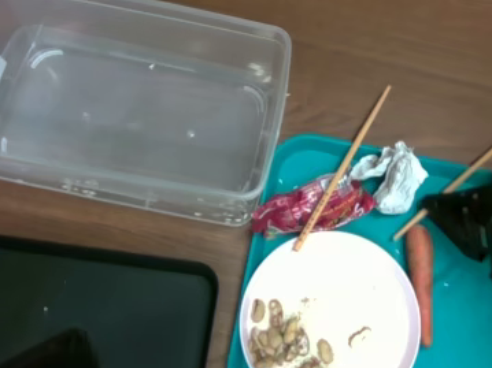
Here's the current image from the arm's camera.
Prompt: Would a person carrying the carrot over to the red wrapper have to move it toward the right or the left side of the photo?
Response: left

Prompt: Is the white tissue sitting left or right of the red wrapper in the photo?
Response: right

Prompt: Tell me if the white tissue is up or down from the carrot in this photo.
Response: up

